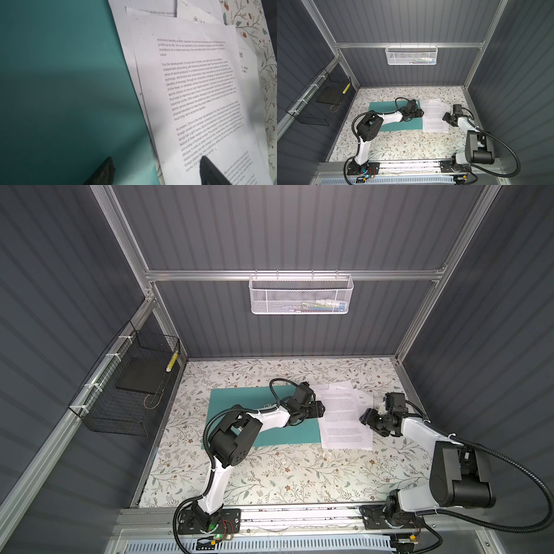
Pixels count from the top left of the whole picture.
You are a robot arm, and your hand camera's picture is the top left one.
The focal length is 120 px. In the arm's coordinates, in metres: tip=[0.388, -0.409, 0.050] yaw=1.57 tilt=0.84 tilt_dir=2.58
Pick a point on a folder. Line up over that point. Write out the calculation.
Folder: at (46, 78)
Spot straight below the gripper: (140, 156)
Offset right in the image ≈ -0.076 m
Offset up in the image ≈ 0.059 m
Image right, in the arm's axes = (cos(yaw), sin(yaw)) = (cos(1.57), sin(1.57)) = (0.001, 1.000)
Image up, in the arm's axes = (-sin(yaw), cos(yaw)) = (-1.000, 0.001)
Move = offset right * image right + offset up * image up = -0.076 * (0.001, 1.000) + 0.059 * (-1.000, 0.001) = (-0.059, -0.076) m
Target = tip + move = (0.388, -0.409) + (-0.059, -0.076) = (0.329, -0.485) m
Length of the move = sqrt((-0.059)^2 + (-0.076)^2) = 0.096 m
Lined up before moving (within 0.02 m)? 0.096 >= 0.02, so no
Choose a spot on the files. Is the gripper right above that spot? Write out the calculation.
Files: at (199, 96)
Spot straight below the gripper: (140, 156)
Offset right in the image ≈ 0.086 m
Offset up in the image ≈ 0.060 m
Image right, in the arm's axes = (cos(yaw), sin(yaw)) = (cos(1.57), sin(1.57)) = (0.001, 1.000)
Image up, in the arm's axes = (-sin(yaw), cos(yaw)) = (-1.000, 0.001)
Move = offset right * image right + offset up * image up = 0.086 * (0.001, 1.000) + 0.060 * (-1.000, 0.001) = (-0.060, 0.086) m
Target = tip + move = (0.388, -0.409) + (-0.060, 0.086) = (0.328, -0.323) m
Length of the move = sqrt((-0.060)^2 + 0.086^2) = 0.105 m
Lined up (within 0.02 m)? 0.105 >= 0.02, so no
